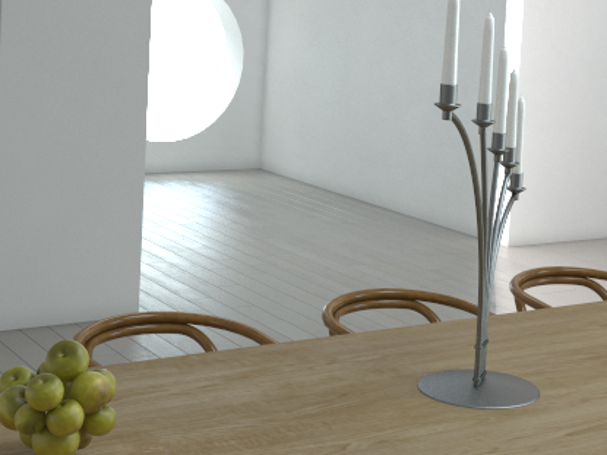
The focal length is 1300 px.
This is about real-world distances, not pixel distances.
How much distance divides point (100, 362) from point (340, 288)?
1771 millimetres

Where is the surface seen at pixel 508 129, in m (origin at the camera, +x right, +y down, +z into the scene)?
(0.46, -0.22, 2.91)

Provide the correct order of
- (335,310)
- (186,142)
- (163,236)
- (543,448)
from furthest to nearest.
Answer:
1. (186,142)
2. (163,236)
3. (335,310)
4. (543,448)

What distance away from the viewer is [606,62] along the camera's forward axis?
849cm

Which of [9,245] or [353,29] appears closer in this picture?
[9,245]

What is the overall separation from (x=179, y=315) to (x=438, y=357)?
880 mm

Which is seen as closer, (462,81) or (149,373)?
(149,373)

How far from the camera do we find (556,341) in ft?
10.6

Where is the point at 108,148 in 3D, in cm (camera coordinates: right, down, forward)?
(-90, -37, 614)

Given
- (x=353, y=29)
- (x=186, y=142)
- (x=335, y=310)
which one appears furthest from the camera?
(x=186, y=142)

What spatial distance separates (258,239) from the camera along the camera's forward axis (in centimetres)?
827

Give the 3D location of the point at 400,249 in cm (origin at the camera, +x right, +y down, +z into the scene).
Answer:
(60, 13, 813)

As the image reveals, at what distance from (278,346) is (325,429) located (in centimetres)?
56

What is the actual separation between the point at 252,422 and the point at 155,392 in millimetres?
258

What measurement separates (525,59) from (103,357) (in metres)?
3.68

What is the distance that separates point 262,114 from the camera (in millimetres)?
11086

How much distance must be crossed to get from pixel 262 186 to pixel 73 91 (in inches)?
170

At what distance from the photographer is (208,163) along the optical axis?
10.9 metres

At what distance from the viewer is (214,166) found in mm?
10947

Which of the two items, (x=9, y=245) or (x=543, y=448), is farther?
(x=9, y=245)

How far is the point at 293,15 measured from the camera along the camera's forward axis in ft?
34.6

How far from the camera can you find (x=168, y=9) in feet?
58.7

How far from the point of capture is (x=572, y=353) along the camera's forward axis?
3136mm
